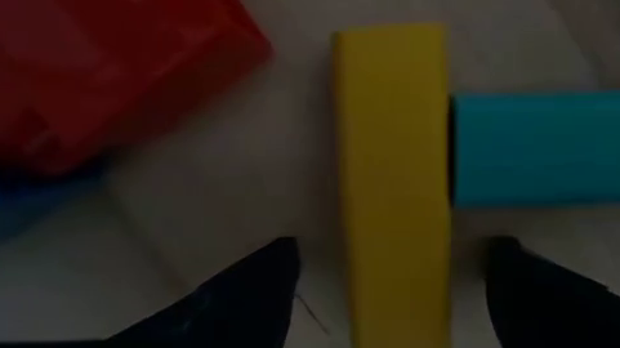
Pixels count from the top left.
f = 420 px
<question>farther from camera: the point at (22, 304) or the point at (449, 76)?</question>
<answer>The point at (22, 304)</answer>
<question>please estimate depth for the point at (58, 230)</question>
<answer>105 mm</answer>
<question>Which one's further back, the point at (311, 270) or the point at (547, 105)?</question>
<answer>The point at (311, 270)</answer>
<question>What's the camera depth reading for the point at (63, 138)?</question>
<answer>72 mm</answer>
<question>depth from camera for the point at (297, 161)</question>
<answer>94 mm</answer>
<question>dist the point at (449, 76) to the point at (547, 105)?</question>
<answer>21 mm</answer>
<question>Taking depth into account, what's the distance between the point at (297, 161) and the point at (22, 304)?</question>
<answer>79 mm</answer>
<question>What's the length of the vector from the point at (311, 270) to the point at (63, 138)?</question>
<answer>56 mm</answer>
